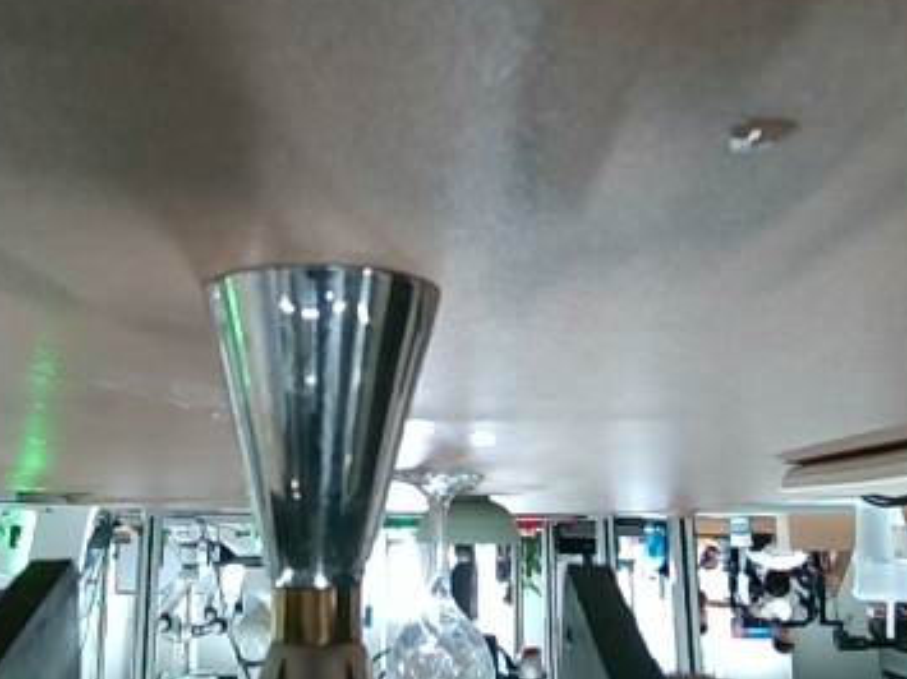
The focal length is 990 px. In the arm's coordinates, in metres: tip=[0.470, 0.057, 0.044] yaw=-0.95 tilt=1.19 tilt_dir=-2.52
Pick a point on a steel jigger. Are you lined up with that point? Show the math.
Steel jigger: pixel (320, 394)
Going straight down, the gripper lands at: (319, 305)
Gap right in the picture ≈ 0.001 m
Gap up in the picture ≈ 0.017 m, after correcting for the viewing angle (in raw pixels, the point is below the landing spot)
Picture right, in the arm's axes = (cos(yaw), sin(yaw)) = (cos(-0.95), sin(-0.95)) = (0.582, -0.813)
Picture up, in the arm's axes = (-sin(yaw), cos(yaw)) = (0.813, 0.582)
Move = gap right · picture right + gap up · picture up = 0.001 · (0.582, -0.813) + 0.017 · (0.813, 0.582) = (0.014, 0.009) m
New position = tip + move = (0.470, 0.057) + (0.014, 0.009) = (0.484, 0.066) m
Distance to move = √(0.014² + 0.009²) = 0.017 m
Lined up (within 0.02 m)? 0.017 < 0.02, so yes
